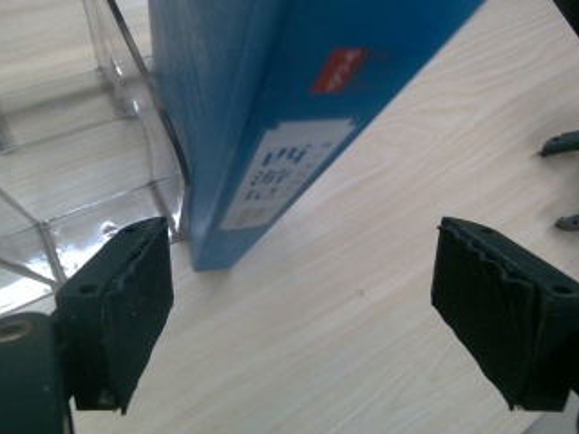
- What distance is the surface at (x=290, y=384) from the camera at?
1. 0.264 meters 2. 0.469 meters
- 1.
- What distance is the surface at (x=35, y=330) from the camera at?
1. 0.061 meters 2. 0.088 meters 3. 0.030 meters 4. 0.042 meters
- 1.
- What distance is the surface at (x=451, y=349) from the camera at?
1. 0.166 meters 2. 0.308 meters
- 2.
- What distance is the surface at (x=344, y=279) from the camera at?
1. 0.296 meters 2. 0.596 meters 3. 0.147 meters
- 1.
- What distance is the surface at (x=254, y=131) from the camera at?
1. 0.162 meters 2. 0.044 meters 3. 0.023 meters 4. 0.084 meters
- 4.
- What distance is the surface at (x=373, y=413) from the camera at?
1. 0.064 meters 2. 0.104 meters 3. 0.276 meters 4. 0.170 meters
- 3.
